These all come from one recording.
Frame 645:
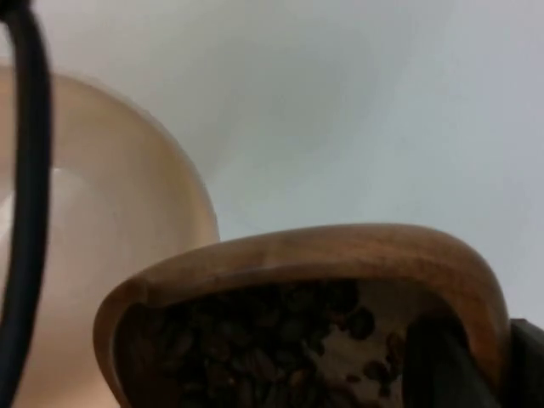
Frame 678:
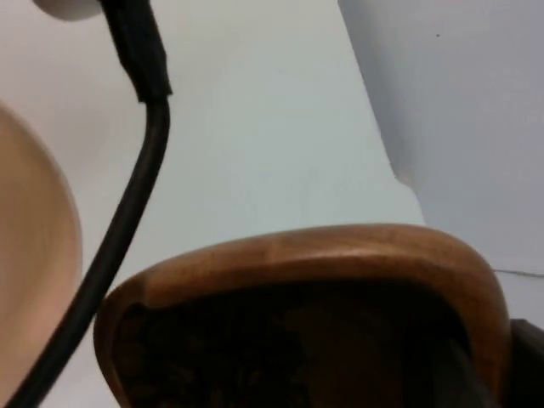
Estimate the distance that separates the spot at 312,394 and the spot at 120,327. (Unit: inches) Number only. 1.9
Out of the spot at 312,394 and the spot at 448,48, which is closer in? spot at 312,394
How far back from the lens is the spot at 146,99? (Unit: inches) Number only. 4.9
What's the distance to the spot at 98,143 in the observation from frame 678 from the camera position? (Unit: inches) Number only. 14.1
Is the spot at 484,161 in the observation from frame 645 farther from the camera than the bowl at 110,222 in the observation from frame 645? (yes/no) yes
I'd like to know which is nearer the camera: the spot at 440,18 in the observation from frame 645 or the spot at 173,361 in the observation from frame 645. spot at 173,361 in the observation from frame 645
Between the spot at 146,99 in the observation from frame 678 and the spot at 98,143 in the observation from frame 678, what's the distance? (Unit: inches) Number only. 9.9
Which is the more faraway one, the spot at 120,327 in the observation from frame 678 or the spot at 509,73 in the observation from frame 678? spot at 509,73 in the observation from frame 678
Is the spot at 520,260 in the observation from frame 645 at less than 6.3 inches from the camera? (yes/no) no
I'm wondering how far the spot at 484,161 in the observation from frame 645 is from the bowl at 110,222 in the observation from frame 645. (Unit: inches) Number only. 10.5
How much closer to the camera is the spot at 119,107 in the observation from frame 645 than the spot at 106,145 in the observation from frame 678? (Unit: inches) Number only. 2.0
